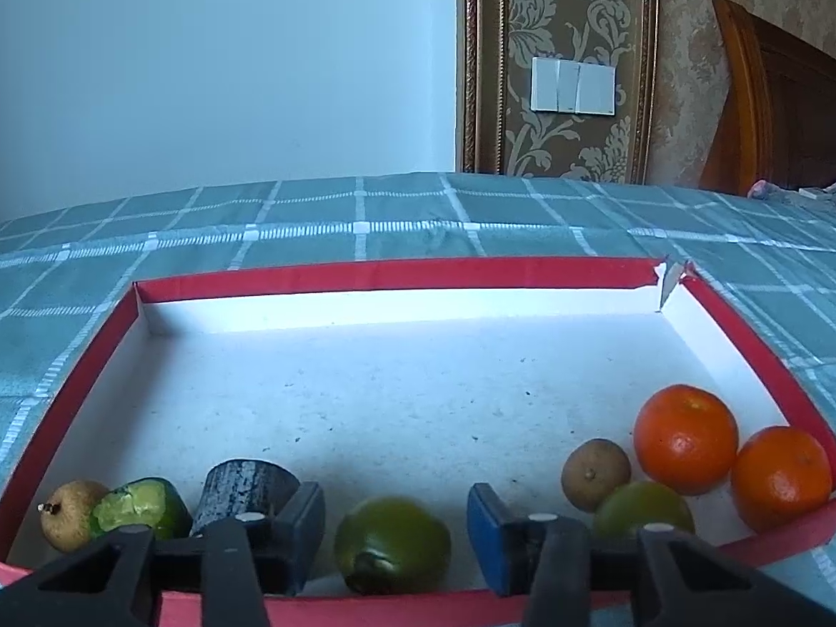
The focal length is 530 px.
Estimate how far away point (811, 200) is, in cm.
87.9
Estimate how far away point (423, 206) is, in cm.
47.1
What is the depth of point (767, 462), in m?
0.157
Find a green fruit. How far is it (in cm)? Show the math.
Location: (389, 548)
Endpoints: (334, 545), (450, 545)
Size in pixels = 450 - 334 = 116 px
Actual size ≈ 3.3 cm
Distance from the camera = focal length × actual size / size in pixels = 530 × 3.3 / 116 = 15.1 cm
